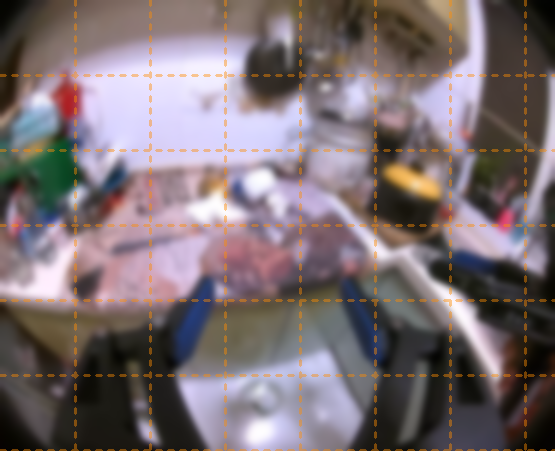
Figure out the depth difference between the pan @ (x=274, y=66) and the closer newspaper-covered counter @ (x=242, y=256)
Depth difference is 0.104 metres.
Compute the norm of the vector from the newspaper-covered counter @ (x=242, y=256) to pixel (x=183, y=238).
Best guess: 0.149 metres.
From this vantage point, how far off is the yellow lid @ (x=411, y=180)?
I'd say 0.529 metres.
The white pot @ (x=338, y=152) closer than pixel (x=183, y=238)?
no
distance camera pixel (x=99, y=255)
It's about 0.361 metres away.
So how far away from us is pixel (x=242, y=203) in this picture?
The camera is 0.613 metres from pixel (x=242, y=203).
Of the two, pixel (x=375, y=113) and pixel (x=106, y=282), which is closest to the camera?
Pixel (x=106, y=282) is in front.
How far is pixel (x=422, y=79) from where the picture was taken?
Pixel (x=422, y=79) sits about 0.735 metres away.
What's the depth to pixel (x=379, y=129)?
It's about 0.753 metres away.
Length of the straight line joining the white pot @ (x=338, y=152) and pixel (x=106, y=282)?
Looks like 0.724 metres.
